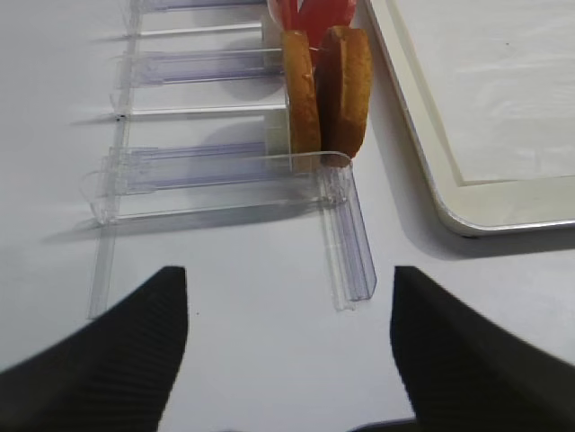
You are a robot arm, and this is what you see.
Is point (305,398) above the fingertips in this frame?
No.

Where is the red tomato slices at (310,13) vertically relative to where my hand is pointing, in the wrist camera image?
In the end effector frame, the vertical misalignment between the approach axis and the red tomato slices at (310,13) is 76 mm up.

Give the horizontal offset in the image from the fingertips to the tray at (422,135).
The lateral shift required before the jaws line up with the tray at (422,135) is 112 mm to the right.

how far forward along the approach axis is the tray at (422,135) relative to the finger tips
Ignoring sideways offset, the tray at (422,135) is ahead of the fingertips along the gripper's axis by 253 mm.

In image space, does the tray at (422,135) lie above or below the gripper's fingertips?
In the photo, the tray at (422,135) is above the gripper's fingertips.

